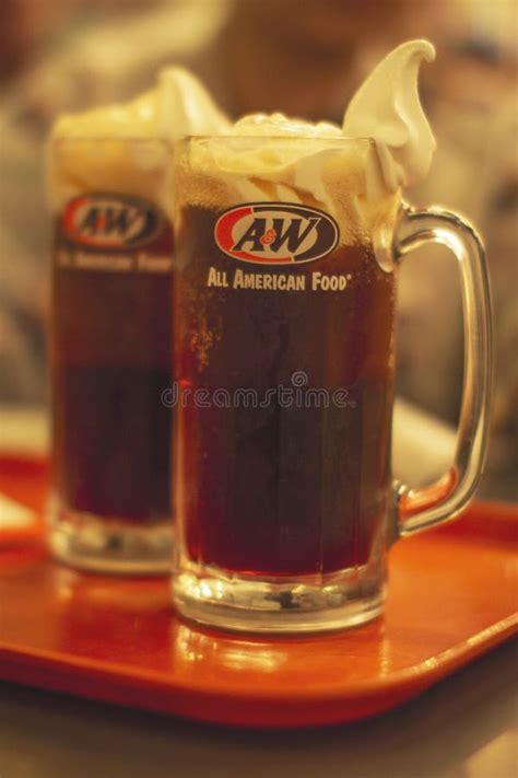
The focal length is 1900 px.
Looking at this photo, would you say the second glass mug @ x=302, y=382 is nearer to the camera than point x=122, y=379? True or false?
true
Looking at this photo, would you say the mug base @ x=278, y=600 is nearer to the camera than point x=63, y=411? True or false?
true
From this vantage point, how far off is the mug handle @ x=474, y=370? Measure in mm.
roughly 634 millimetres
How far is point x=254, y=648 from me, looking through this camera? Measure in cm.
roughly 60.9 centimetres
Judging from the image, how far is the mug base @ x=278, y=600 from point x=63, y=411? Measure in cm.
roughly 14.6 centimetres
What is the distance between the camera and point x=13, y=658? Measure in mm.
roughly 597 millimetres
